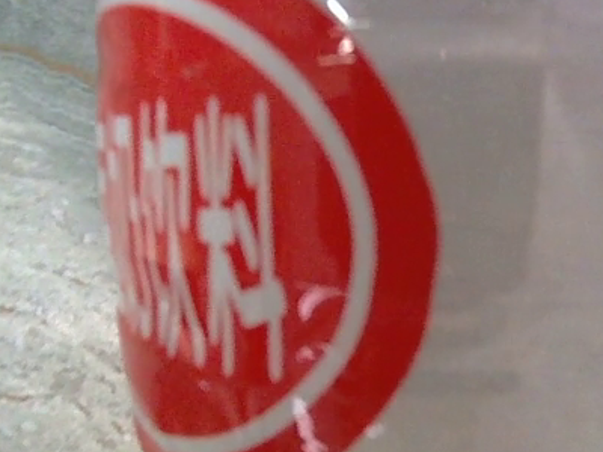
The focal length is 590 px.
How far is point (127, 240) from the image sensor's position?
0.303ft

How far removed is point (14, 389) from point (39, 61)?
0.06m

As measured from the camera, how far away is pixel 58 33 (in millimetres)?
95

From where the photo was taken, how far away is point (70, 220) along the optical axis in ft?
0.33

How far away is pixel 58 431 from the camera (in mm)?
110

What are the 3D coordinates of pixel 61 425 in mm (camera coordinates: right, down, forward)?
(-43, 36, 110)

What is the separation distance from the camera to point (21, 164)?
0.10 metres

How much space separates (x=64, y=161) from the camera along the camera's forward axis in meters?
0.10

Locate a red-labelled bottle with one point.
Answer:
(403, 273)

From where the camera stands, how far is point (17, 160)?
10.0 cm

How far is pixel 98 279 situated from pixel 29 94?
0.101 ft

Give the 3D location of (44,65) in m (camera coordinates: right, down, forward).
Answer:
(-0.039, -0.024, 0.096)

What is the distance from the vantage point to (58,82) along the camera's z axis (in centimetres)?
9.7
